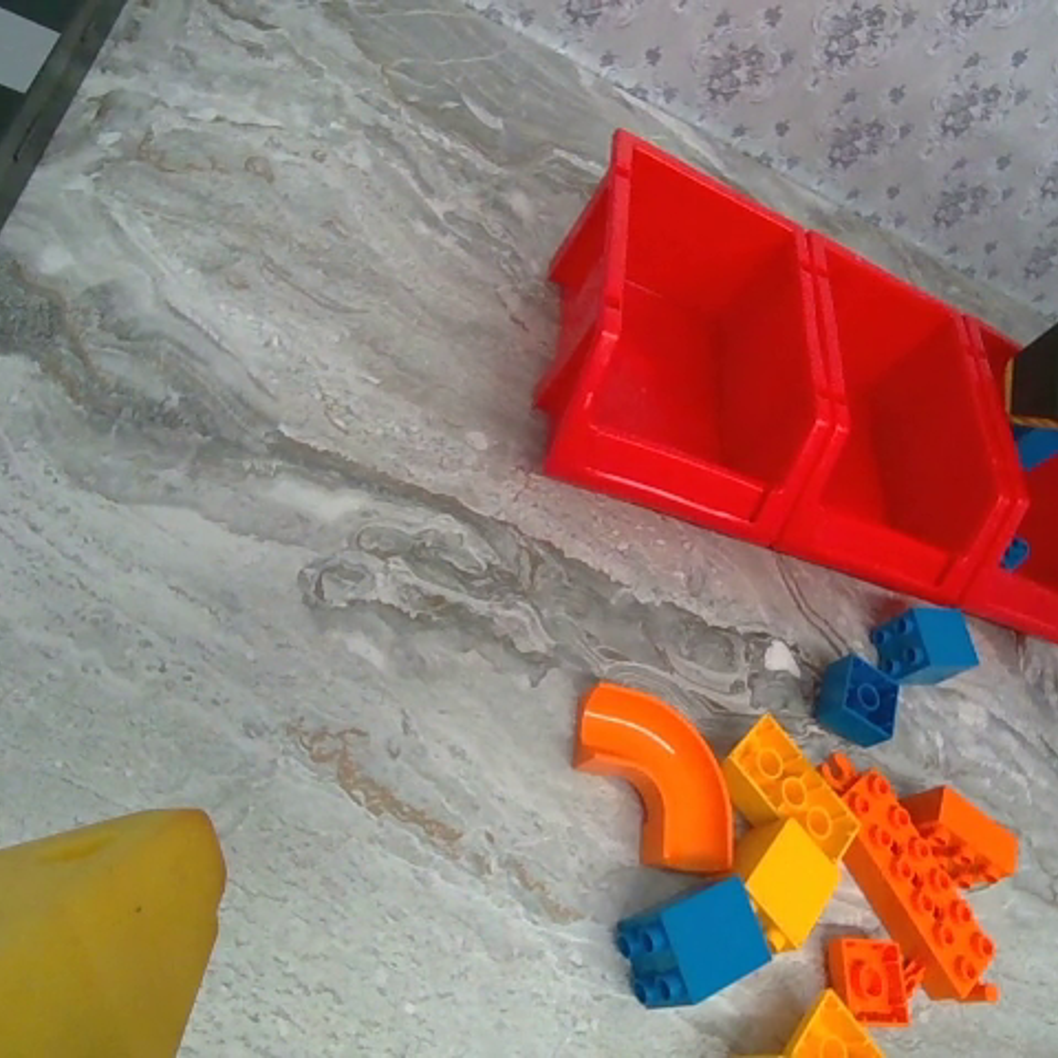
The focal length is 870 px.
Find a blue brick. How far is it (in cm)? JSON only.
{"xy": [858, 699], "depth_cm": 40.8}
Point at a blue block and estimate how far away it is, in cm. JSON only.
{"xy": [693, 946], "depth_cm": 29.9}
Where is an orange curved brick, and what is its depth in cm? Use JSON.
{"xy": [633, 739], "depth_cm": 34.4}
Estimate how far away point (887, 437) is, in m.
0.542
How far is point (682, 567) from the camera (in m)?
0.421
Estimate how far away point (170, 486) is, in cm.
31.3
